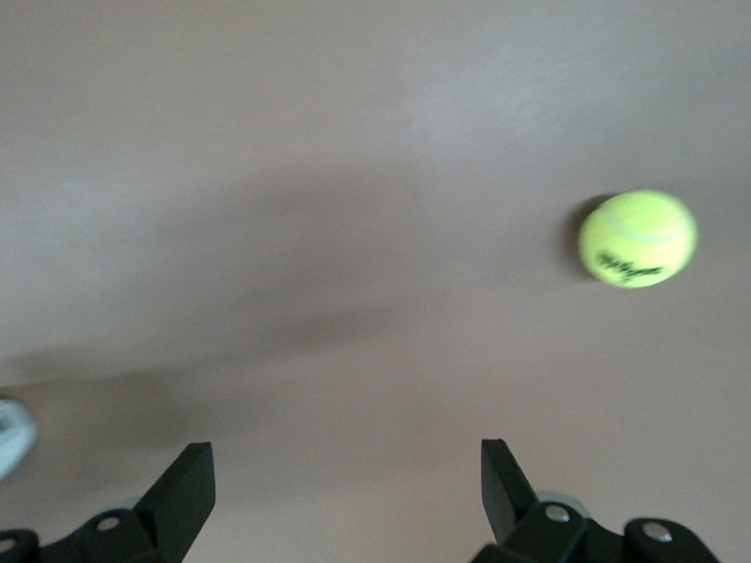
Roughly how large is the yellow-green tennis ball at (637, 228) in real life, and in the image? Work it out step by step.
Actual size: about 6.6 cm
Endpoints: (637, 191), (637, 286)
Size in the image = 286 - 191 = 95 px
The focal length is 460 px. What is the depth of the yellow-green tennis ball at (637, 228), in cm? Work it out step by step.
Distance = focal length * actual size / size in the image = 460 * 6.6 / 95 = 32.0 cm
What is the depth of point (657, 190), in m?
0.347
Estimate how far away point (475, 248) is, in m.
0.362
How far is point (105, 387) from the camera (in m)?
0.404
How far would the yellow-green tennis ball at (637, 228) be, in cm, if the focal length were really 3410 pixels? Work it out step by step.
Distance = focal length * actual size / size in the image = 3410 * 6.6 / 95 = 236.9 cm
